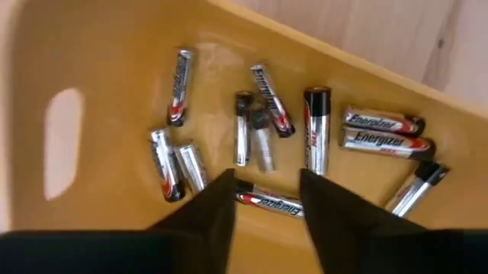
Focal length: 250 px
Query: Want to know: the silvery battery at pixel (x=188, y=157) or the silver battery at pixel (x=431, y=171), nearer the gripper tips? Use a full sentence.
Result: When the silvery battery at pixel (x=188, y=157) and the silver battery at pixel (x=431, y=171) are compared by distance to the fingertips, the closer is the silvery battery.
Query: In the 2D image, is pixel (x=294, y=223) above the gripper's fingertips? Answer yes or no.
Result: No.
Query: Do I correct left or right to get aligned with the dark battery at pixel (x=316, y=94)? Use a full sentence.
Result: Relative to my fingers, the dark battery at pixel (x=316, y=94) is on my right.
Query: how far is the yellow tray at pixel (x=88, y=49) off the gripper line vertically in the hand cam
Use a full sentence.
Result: In the gripper's frame, the yellow tray at pixel (x=88, y=49) sits relative to its pointing line, up or down, at 5.6 centimetres up.
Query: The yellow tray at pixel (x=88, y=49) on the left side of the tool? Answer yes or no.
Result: yes
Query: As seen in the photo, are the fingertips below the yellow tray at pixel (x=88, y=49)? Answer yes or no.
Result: Yes.
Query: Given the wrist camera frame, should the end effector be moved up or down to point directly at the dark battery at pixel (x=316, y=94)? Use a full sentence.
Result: In this camera frame, the fingers aim at the dark battery at pixel (x=316, y=94) once they move up.
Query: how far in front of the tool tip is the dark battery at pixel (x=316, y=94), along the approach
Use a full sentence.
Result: The axial distance from the jaws to the dark battery at pixel (x=316, y=94) is 2.5 centimetres.
